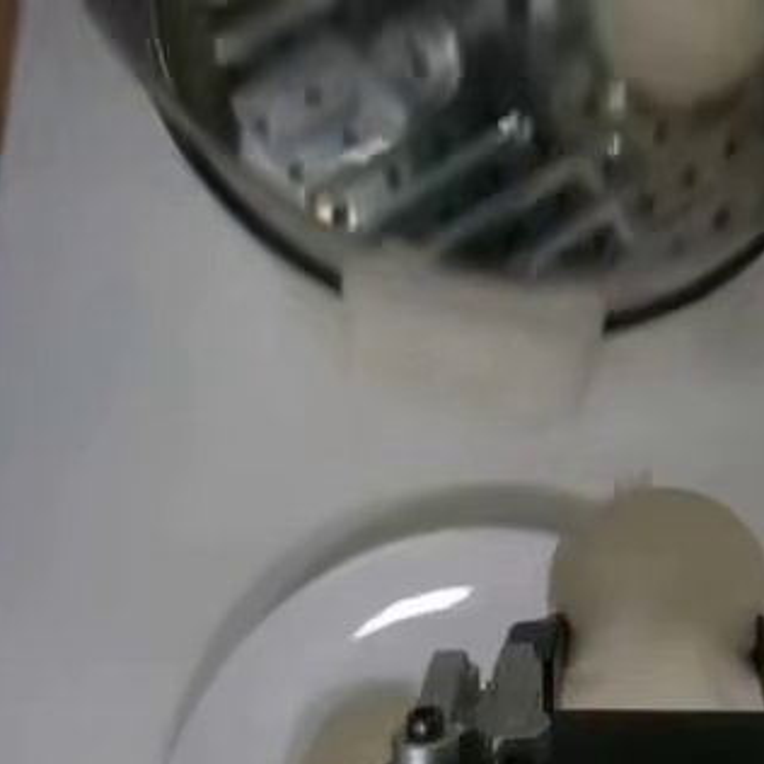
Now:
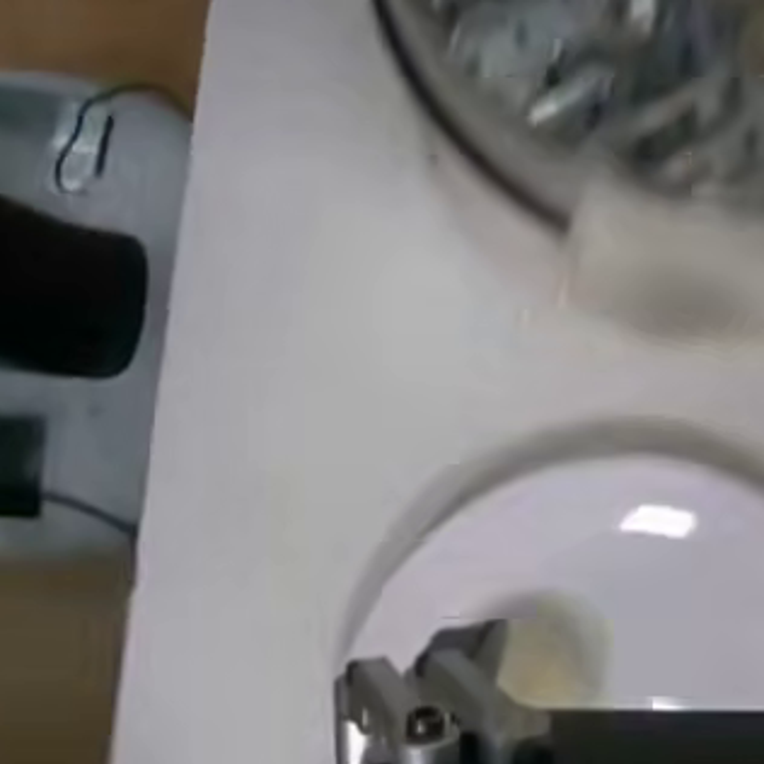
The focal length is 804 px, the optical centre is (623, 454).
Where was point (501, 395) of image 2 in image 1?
[345, 464]
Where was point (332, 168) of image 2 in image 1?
[156, 231]
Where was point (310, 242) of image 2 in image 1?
[132, 311]
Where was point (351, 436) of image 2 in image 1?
[179, 516]
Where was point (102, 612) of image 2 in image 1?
out of view
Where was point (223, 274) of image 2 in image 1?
[33, 348]
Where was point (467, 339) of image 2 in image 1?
[307, 407]
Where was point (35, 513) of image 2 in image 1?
out of view
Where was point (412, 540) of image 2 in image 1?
[248, 625]
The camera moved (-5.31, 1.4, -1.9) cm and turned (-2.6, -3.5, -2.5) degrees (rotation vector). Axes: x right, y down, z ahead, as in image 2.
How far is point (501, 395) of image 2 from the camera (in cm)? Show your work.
Match in image 1: (345, 464)
Lens distortion: small
Without the rotation = (345, 464) rotated by (2.6, 3.5, 2.5) degrees = (399, 417)
Disparity in x = 399 - 501 = -102 px
Pixels from centre = 399 - 623 = -224 px
Depth = (focal length × move right - pixels from centre × move ahead) / disparity = (804 × (-5.31) - (-224) × (-1.9)) / (-102) = (-4269.24 - 425.6) / (-102) = -4694.84 / (-102) = 46.0 cm
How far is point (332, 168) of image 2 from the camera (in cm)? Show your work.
Match in image 1: (156, 231)
Lens distortion: small
Without the rotation = (156, 231) rotated by (2.6, 3.5, 2.5) degrees = (224, 180)
Disparity in x = 224 - 332 = -108 px
Pixels from centre = 224 - 623 = -399 px
Depth = (focal length × move right - pixels from centre × move ahead) / disparity = (804 × (-5.31) - (-399) × (-1.9)) / (-108) = (-4269.24 - 758.1) / (-108) = -5027.34 / (-108) = 46.5 cm
